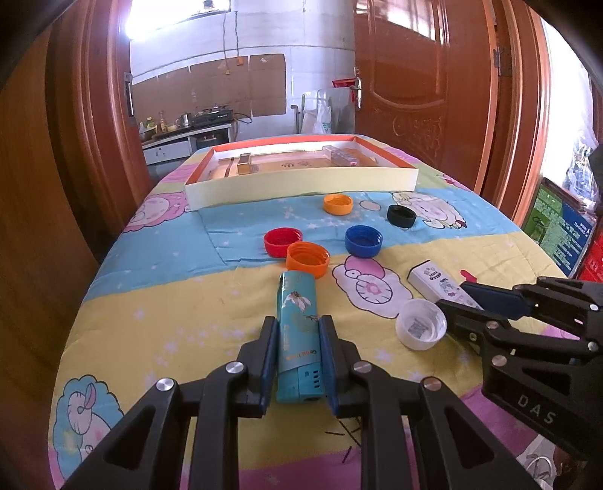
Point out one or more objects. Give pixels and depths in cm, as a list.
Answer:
- teal lighter (297, 331): 11.4 cm

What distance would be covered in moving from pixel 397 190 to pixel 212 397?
1.005 feet

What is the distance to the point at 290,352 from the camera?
0.345ft

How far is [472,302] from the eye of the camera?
0.12 meters

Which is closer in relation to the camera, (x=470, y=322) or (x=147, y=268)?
(x=470, y=322)

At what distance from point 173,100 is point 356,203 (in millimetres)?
2325

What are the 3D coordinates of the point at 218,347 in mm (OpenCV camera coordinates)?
(-45, 47, 117)

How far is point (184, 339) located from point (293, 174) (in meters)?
0.20

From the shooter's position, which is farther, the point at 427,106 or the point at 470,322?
the point at 427,106

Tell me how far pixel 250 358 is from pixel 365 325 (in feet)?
0.23

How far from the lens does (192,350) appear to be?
114mm

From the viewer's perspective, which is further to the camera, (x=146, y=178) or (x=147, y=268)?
(x=146, y=178)

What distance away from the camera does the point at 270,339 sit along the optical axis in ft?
0.33

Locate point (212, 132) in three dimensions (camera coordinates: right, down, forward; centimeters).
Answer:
(-68.7, -103.0, 152.3)

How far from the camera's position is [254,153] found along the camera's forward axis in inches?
16.54

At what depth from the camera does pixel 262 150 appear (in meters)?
0.42

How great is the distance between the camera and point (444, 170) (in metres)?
0.62

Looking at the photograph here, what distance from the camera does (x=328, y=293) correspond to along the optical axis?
0.487ft
